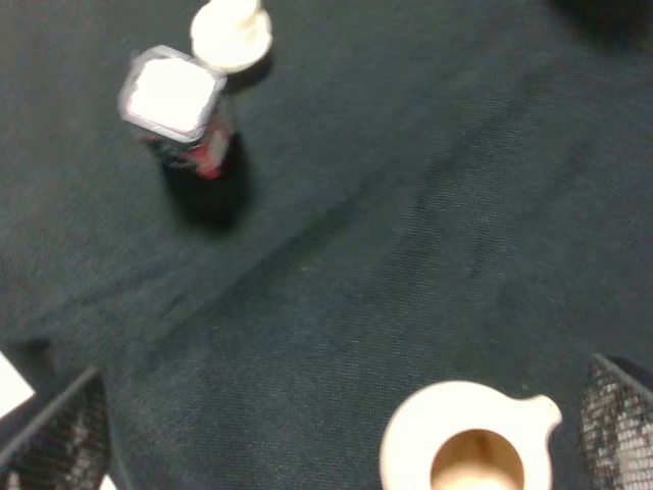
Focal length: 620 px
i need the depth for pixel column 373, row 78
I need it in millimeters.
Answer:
401
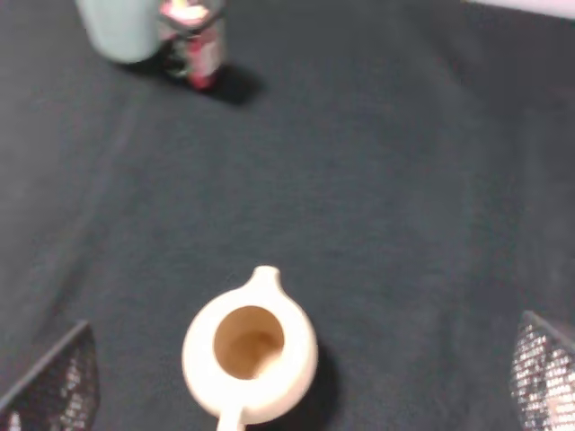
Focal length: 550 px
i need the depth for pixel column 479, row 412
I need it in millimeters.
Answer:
382
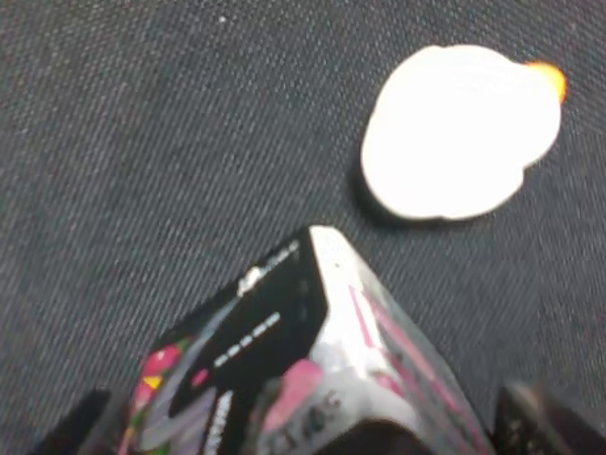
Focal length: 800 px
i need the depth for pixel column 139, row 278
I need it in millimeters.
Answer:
234
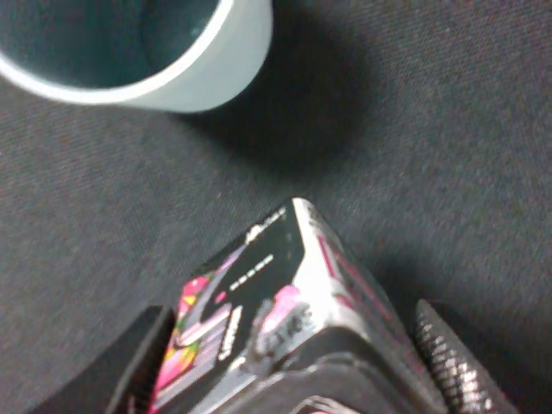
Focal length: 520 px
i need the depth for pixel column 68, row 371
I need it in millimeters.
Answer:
248
